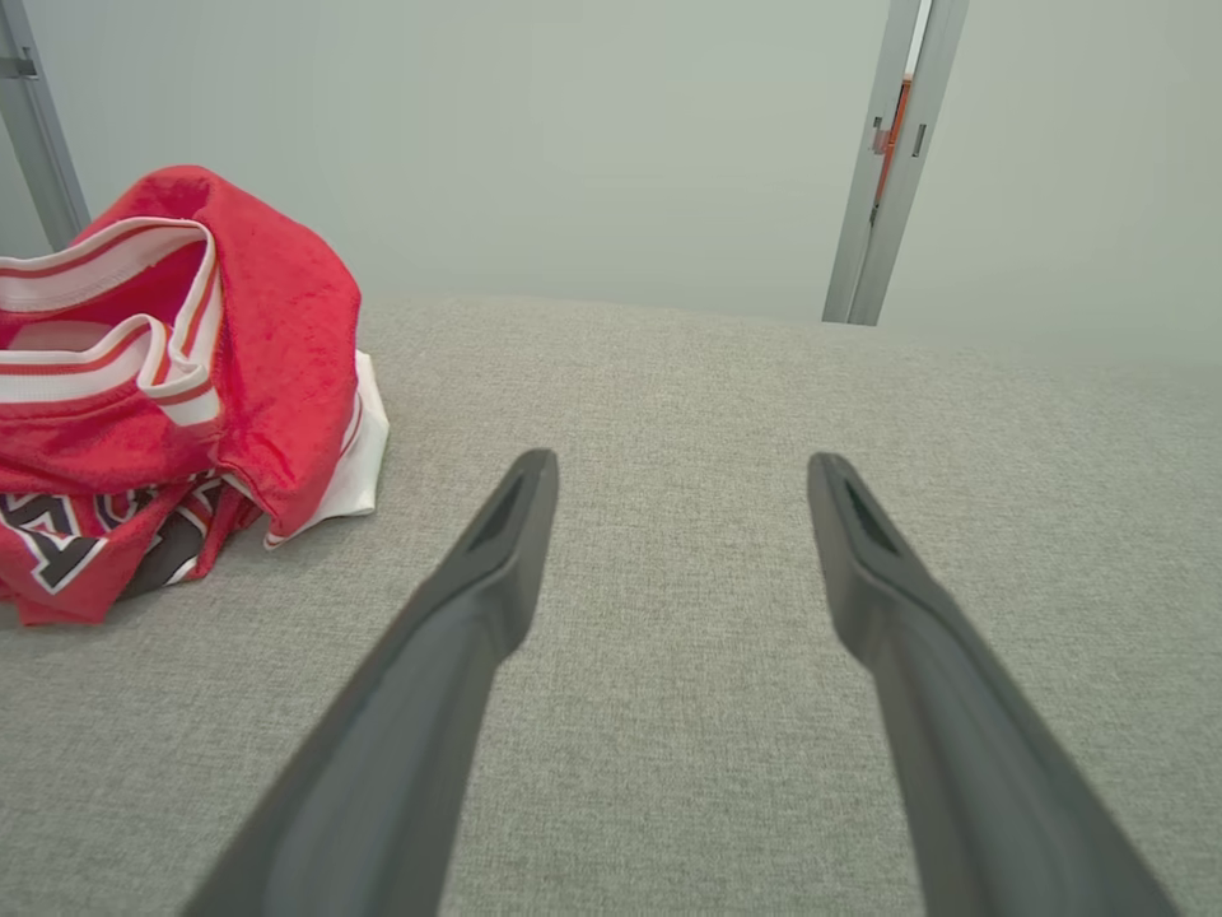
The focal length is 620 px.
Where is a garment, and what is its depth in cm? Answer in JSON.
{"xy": [190, 383], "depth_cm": 19.9}
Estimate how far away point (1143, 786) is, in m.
0.198
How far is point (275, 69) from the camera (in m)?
0.685
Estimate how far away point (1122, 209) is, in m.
0.738
